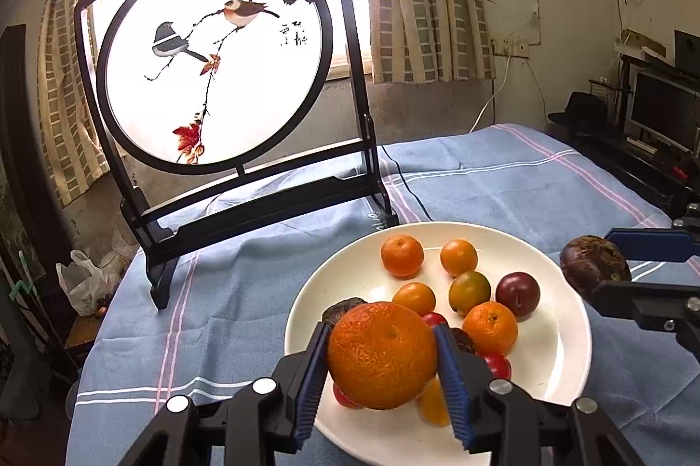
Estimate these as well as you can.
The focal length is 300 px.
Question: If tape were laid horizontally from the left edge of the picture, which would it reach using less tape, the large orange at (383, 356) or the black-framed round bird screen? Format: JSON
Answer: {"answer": "the black-framed round bird screen"}

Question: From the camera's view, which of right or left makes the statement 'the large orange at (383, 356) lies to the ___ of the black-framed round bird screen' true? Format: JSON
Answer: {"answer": "right"}

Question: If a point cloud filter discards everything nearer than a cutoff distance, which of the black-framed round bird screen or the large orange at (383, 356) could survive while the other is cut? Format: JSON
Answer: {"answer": "the black-framed round bird screen"}

